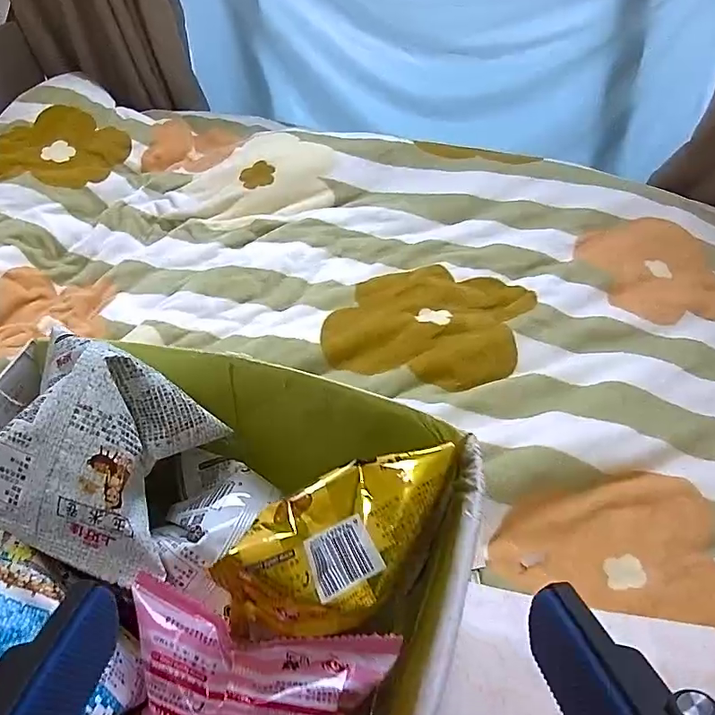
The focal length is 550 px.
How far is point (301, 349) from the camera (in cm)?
66.9
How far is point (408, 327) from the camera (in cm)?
67.3
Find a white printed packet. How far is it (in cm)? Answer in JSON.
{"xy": [60, 477], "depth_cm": 20.6}
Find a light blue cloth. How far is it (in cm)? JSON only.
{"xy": [484, 20], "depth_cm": 89.3}
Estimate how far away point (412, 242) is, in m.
0.787
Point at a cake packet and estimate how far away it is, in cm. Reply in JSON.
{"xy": [334, 549], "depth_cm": 20.2}
